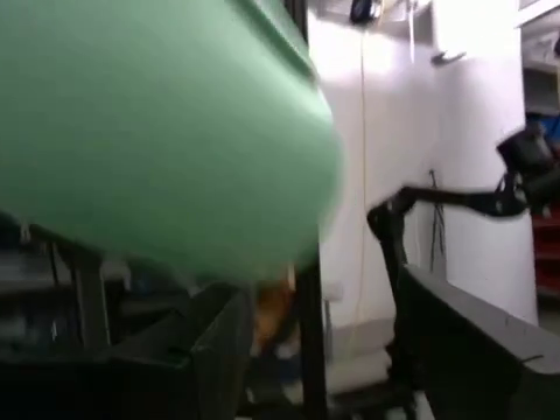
<question>What is the depth value of the spot at x=222, y=350?</question>
<answer>Approximately 0.2 feet.</answer>
<question>which is deeper the spot at x=413, y=310 or the spot at x=489, y=126</question>
<answer>The spot at x=489, y=126, it's more distant.</answer>
<question>Does the spot at x=380, y=46 lie beyond 10 feet of the camera?</question>
<answer>no</answer>
<question>Tell me how far it is between the spot at x=413, y=310 and the spot at x=403, y=110.</question>
<answer>Roughly 7.8 feet.</answer>
<question>Where along the depth axis is the spot at x=447, y=252, counting from the camera?</question>
<answer>The camera is 7.7 feet from the spot at x=447, y=252.</answer>
<question>Measure the spot at x=489, y=126 to the spot at x=222, y=350, straight line.</question>
<answer>roughly 8.8 feet</answer>
<question>Work out how far the spot at x=467, y=30 is from the camera's viewpoint.</question>
<answer>Its depth is about 7.0 feet.</answer>
